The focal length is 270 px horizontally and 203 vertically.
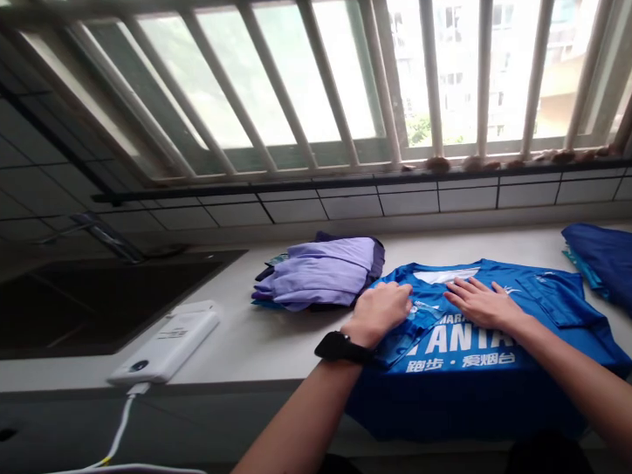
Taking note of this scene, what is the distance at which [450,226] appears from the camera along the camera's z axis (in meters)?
0.70

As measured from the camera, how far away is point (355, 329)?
308 mm

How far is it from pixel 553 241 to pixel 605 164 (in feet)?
0.87

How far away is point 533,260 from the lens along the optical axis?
1.456ft

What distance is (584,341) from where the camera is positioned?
24.2 centimetres

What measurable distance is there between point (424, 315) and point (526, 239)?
390 mm

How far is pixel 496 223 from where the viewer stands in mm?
655

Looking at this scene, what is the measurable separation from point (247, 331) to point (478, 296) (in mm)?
380

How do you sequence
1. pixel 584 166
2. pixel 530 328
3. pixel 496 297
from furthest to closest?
1. pixel 584 166
2. pixel 496 297
3. pixel 530 328

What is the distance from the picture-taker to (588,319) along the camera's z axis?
0.26 m

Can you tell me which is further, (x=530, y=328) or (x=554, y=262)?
(x=554, y=262)

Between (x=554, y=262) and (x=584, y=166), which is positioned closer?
(x=554, y=262)

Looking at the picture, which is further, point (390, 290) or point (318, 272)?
point (318, 272)

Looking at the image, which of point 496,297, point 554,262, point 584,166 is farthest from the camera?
point 584,166

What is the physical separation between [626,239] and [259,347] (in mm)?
664

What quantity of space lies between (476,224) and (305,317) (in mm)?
528

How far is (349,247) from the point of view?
0.55m

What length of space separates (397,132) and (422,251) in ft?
1.12

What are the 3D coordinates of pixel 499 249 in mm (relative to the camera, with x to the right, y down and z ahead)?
(387, 23, 525)

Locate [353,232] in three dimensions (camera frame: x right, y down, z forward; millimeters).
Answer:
(100, -18, 816)

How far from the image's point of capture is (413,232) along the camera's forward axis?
29.43 inches

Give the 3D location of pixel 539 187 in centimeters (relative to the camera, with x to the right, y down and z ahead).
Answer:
(51.9, -17.8, 56.6)

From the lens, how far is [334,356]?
28.7cm
